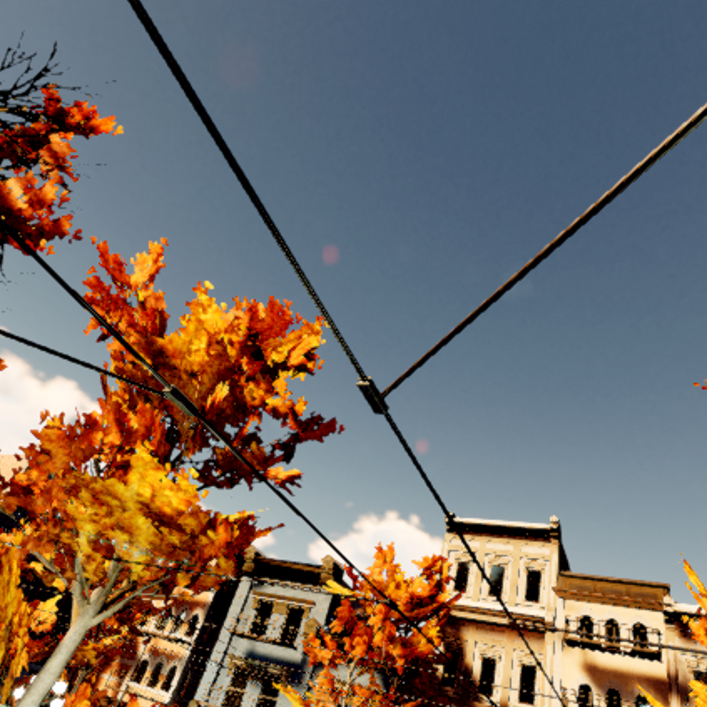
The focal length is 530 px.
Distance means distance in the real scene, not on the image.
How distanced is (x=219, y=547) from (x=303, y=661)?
67.0 feet

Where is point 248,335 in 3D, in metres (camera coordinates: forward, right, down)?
(9.00, -1.72, -0.28)

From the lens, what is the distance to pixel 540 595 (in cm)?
2227

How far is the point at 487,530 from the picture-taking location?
2503 centimetres

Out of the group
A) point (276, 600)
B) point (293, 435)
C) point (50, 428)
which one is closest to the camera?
point (50, 428)

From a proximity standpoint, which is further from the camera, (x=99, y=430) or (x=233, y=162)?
(x=99, y=430)

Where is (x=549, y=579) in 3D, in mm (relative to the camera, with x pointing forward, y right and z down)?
(22415, 8479, 9781)

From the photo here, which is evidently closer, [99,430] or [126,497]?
[126,497]

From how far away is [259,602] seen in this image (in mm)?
27518

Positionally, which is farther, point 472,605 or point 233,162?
point 472,605

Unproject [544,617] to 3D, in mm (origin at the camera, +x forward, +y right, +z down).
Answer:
(21313, 7865, 10889)

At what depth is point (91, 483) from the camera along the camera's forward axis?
7.41 m

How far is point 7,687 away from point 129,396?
4.38m

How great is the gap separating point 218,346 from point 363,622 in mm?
16144

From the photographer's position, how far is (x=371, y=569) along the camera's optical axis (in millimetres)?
22165

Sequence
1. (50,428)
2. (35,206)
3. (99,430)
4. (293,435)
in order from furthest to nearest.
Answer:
(293,435)
(99,430)
(50,428)
(35,206)

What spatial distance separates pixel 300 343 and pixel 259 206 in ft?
27.3

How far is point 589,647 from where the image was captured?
20050 mm

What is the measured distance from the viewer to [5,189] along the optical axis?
21.1ft

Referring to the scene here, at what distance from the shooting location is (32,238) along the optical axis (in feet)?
21.3

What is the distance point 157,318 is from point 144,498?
3431 mm

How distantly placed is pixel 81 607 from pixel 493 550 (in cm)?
2005

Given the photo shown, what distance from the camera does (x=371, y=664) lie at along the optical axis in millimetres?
20503
